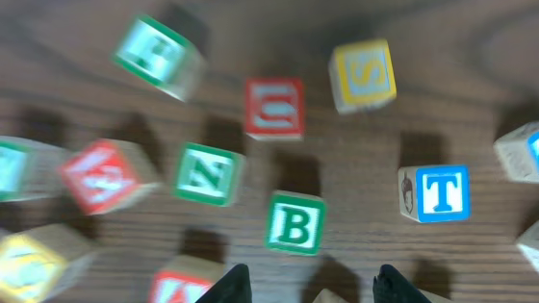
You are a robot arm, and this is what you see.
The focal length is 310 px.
Question: Is the straight-line distance between the gripper's fingertips and the red-lettered block @ (274, 94) at most 6 centimeters?
Answer: No

Question: Measured from the gripper's fingertips, which is closer: the blue-lettered cube @ (433, 186) or the green-marked cube @ (298, 210)?
Answer: The green-marked cube

